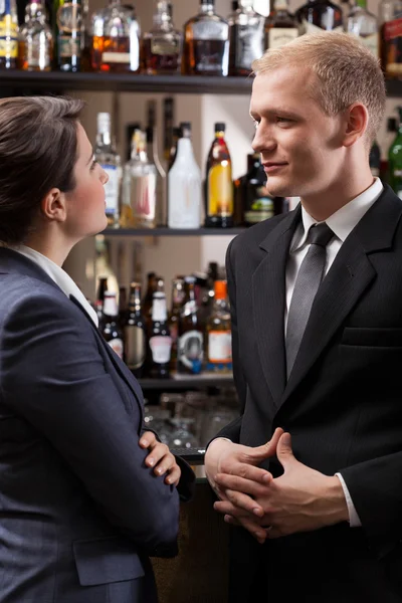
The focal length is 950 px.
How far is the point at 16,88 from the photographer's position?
3.14 meters

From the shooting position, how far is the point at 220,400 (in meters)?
3.45

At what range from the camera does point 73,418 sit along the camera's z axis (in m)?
1.14

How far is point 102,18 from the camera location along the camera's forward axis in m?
3.02

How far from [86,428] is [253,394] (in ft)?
1.22

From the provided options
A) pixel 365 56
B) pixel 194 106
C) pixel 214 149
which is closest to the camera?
pixel 365 56

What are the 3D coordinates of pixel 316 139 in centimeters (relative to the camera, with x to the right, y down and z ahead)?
(17, -24, 139)

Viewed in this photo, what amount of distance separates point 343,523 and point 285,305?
335 millimetres

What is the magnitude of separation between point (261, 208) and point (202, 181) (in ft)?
0.92

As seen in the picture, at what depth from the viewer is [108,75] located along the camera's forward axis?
2.99m

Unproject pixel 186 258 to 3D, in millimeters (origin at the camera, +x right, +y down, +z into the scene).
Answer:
(-71, -208, 4621)

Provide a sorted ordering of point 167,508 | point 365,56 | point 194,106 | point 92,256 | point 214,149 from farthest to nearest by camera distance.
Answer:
point 194,106 > point 92,256 > point 214,149 > point 365,56 > point 167,508

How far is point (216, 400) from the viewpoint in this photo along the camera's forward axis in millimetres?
3439

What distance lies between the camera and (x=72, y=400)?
3.75ft

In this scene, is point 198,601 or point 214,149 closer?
point 198,601

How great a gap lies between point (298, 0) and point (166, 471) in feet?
11.1

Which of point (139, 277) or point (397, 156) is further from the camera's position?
point (139, 277)

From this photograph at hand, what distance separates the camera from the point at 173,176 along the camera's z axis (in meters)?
3.18

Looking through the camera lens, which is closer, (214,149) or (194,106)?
(214,149)

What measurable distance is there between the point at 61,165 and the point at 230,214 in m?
1.92

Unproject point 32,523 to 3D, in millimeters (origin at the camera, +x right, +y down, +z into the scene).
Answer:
(-208, 274, 1174)

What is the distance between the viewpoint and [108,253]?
4.33m

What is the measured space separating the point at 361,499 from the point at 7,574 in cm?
47
